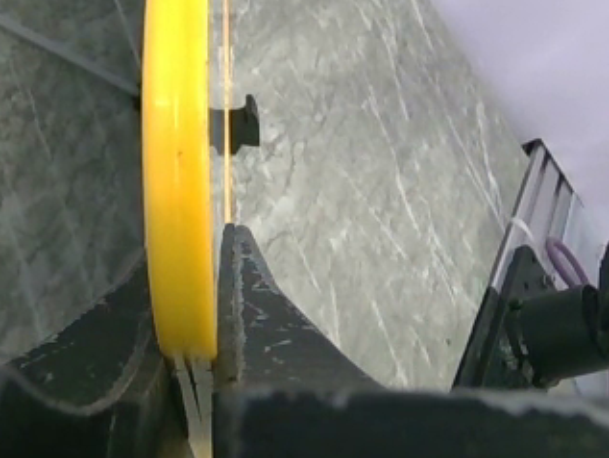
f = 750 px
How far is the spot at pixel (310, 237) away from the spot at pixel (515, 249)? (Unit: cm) Around 28.2 centimetres.
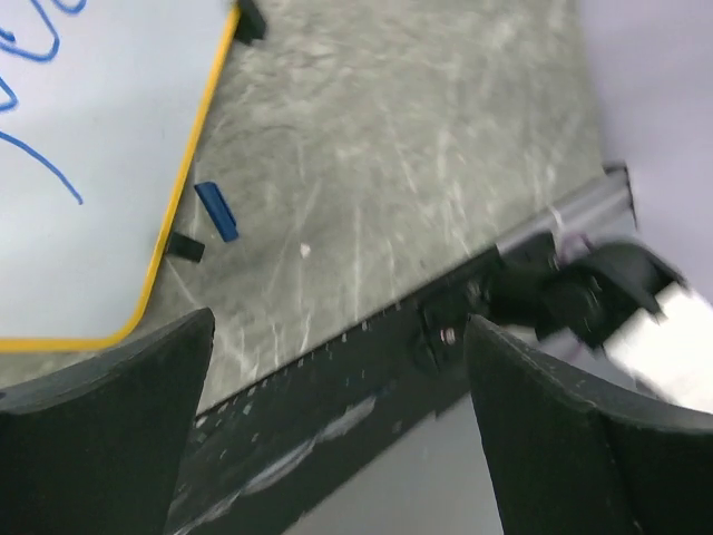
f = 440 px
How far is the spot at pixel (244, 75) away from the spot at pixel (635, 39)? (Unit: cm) Around 46.7 centimetres.
